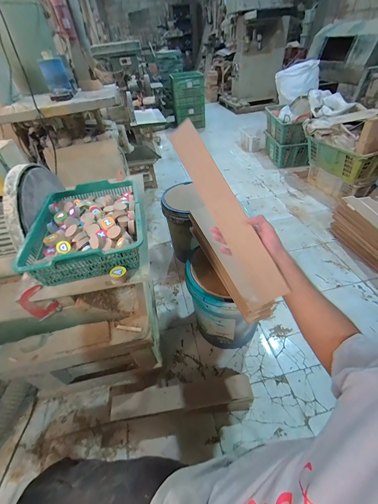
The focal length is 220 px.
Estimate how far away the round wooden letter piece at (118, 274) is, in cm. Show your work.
Opposite edges: (109, 274), (127, 274)
Physical size ≈ 3.6 cm
Size in pixels = 127 − 109 = 18 px
Distance from the camera = focal length × physical size / size in pixels = 220 × 3.6 / 18 = 44.0 cm
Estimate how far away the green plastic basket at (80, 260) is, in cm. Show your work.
Opposite edges: (15, 258), (148, 258)
Physical size ≈ 30.9 cm
Size in pixels = 148 − 15 = 133 px
Distance from the camera = focal length × physical size / size in pixels = 220 × 30.9 / 133 = 51.1 cm
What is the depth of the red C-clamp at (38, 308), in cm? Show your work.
Opposite edges: (26, 289), (52, 314)
Physical size ≈ 7.7 cm
Size in pixels = √((52 − 26)² + (314 − 289)²) = 36 px
Distance from the camera = focal length × physical size / size in pixels = 220 × 7.7 / 36 = 47.1 cm
